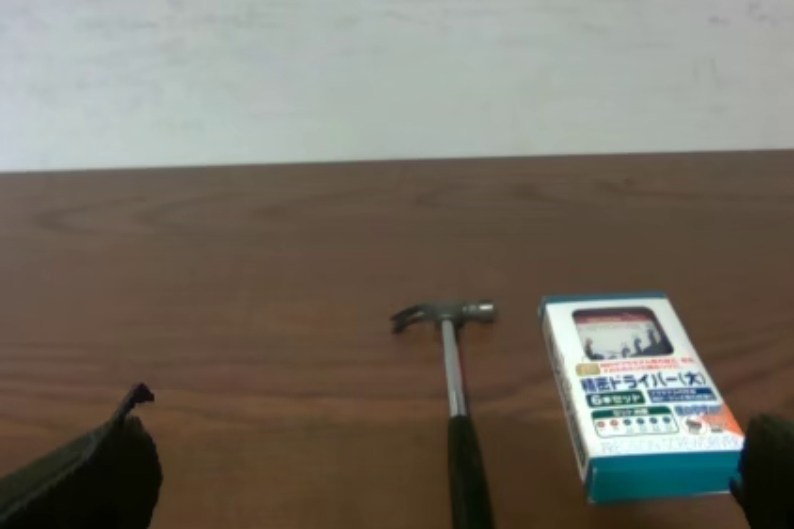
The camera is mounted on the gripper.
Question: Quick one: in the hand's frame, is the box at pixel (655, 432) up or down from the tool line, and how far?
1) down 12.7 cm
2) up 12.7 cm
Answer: 1

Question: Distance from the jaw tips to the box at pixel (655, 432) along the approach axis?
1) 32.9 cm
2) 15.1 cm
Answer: 2

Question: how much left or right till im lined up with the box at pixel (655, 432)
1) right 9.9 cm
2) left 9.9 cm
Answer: 1

